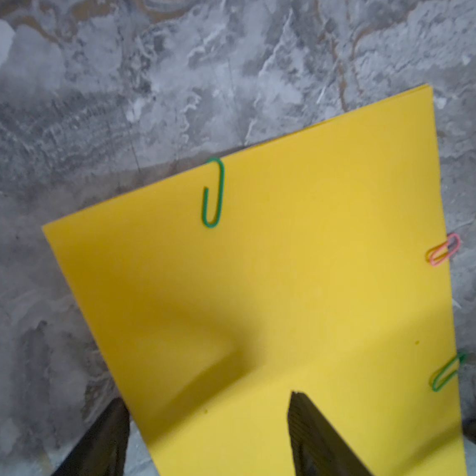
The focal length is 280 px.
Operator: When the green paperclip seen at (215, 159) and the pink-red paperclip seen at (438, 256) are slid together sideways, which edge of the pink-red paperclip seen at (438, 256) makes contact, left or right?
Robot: Left.
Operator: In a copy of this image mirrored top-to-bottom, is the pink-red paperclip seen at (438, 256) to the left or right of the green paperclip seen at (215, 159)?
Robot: Right.
